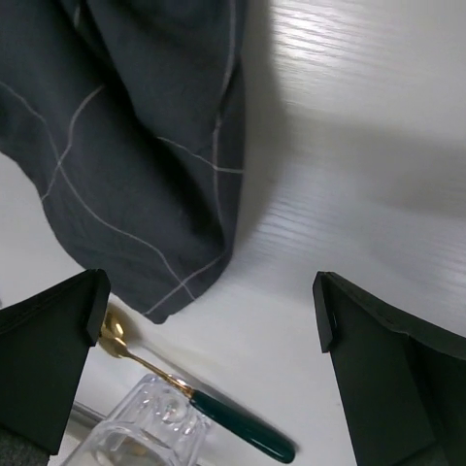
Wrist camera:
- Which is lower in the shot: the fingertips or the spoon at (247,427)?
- the spoon at (247,427)
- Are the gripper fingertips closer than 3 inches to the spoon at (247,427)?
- no
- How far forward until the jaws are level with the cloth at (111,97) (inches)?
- approximately 3.0 inches
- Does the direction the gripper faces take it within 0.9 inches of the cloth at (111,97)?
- no
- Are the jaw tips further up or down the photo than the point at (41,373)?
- up
